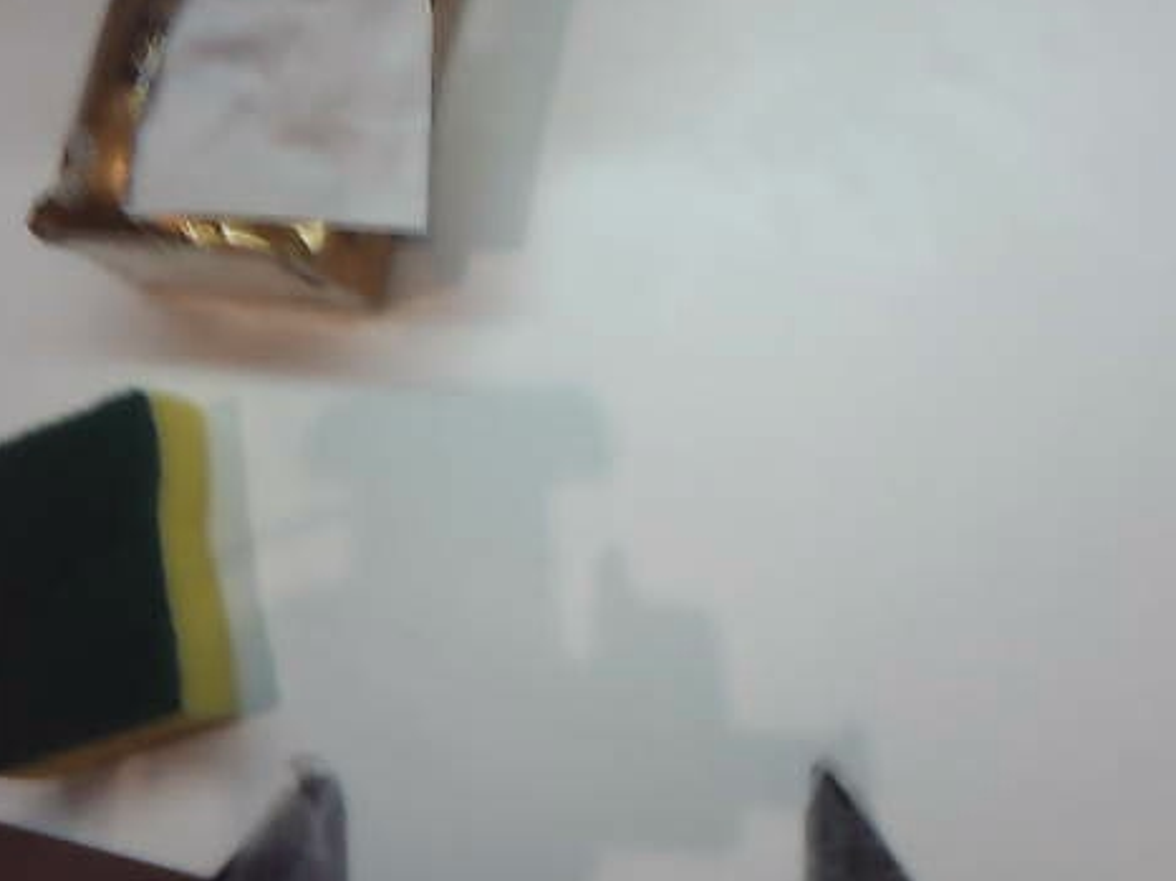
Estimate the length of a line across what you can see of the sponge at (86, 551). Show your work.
Real size ≈ 10.4 cm
Edges: (72, 416), (109, 755)
Size in the image = √((109 − 72)² + (755 − 416)²) = 341 px
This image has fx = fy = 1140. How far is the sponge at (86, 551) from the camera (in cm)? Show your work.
Distance from the camera = focal length × real size / size in the image = 1140 × 10.4 / 341 = 34.8 cm
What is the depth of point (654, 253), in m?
0.353
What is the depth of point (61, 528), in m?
0.355
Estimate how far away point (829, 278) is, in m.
0.334
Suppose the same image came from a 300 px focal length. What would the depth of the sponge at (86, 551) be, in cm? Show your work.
Distance from the camera = focal length × real size / size in the image = 300 × 10.4 / 341 = 9.1 cm
